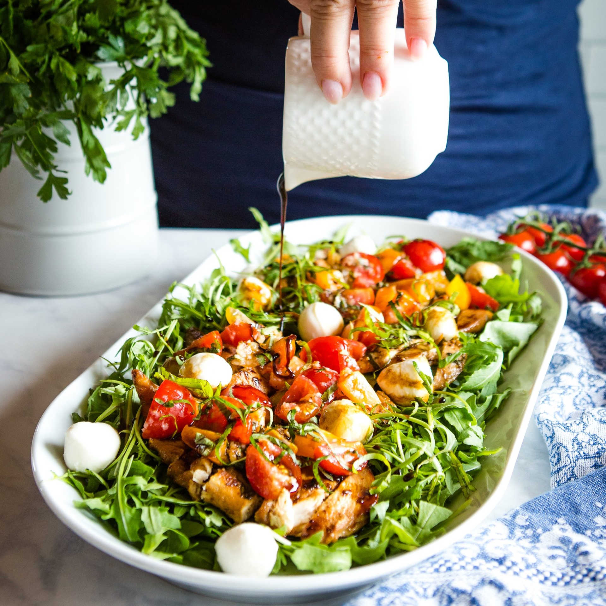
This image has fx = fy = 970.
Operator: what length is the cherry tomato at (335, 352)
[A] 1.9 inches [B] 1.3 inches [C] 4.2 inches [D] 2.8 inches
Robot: B
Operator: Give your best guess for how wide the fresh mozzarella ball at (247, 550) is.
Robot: 1.0 inches
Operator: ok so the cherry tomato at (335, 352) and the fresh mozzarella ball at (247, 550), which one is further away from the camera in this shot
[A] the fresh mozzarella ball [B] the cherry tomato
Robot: B
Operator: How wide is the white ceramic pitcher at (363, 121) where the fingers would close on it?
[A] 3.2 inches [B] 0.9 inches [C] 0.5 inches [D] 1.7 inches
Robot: A
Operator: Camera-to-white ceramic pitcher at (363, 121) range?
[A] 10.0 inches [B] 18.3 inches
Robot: B
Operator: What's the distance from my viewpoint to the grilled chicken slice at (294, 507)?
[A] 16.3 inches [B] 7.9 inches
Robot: A
